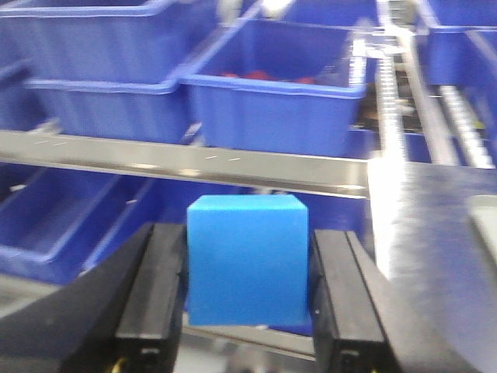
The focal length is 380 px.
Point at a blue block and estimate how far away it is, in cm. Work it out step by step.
Position in the image: (247, 267)
Edges: (247, 195), (248, 324)
Span in the image = sqrt((248 - 247)^2 + (324 - 195)^2) = 129 px
Actual span: about 3.9 cm
Depth = focal length * actual span / span in the image = 380 * 3.9 / 129 = 11.5 cm
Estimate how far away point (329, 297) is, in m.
0.09
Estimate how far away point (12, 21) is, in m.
0.79
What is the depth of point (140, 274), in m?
0.09
